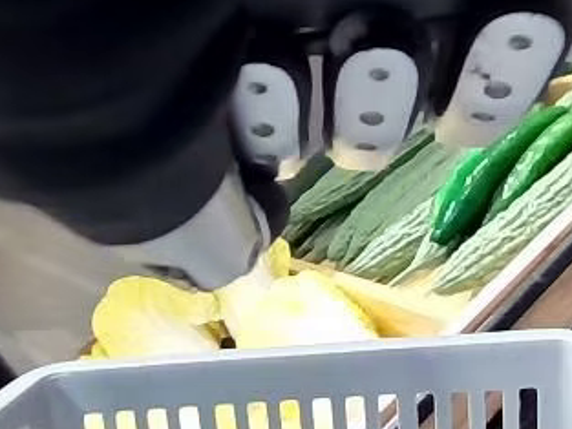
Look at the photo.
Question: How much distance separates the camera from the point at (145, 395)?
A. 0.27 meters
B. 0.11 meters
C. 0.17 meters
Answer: A. 0.27 meters

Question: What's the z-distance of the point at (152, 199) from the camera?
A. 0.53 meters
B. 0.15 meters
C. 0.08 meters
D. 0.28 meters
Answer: C. 0.08 meters

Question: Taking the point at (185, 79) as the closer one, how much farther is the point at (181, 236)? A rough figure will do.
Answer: 0.02 meters

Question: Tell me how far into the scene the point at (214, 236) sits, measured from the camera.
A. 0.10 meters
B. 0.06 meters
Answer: A. 0.10 meters

